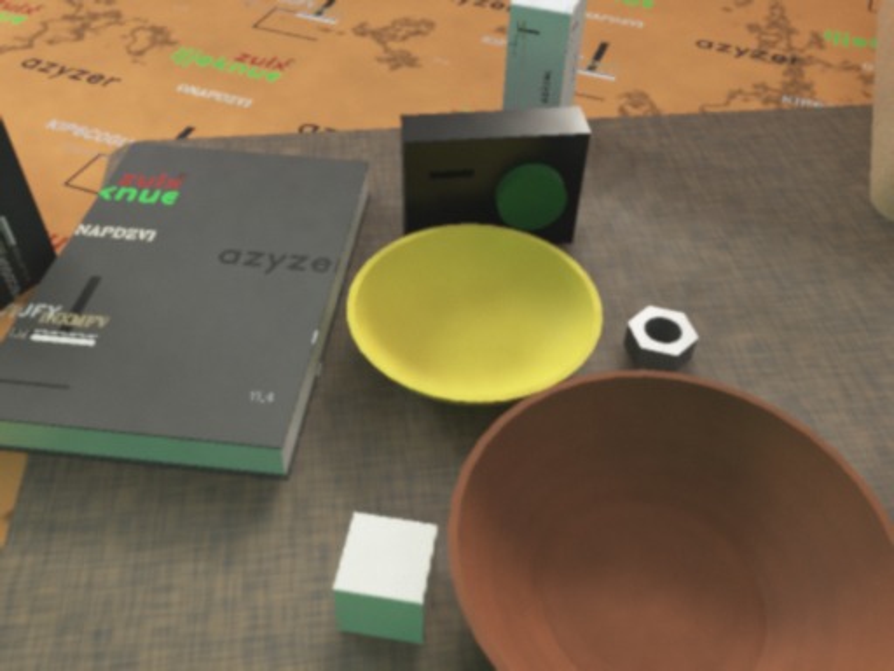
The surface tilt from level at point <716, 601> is 0 deg.
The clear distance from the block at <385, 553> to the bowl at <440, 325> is 6 centimeters.
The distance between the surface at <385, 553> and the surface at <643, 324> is 16 centimeters.
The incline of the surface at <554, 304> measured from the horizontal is 42 deg.
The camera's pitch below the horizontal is 46 deg.
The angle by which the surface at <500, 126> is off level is 0 deg.
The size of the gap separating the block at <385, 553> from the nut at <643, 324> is 13 centimeters.
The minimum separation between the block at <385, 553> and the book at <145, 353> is 4 centimeters.
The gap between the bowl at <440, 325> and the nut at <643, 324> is 2 centimeters.
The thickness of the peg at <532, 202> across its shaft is 3 centimeters.
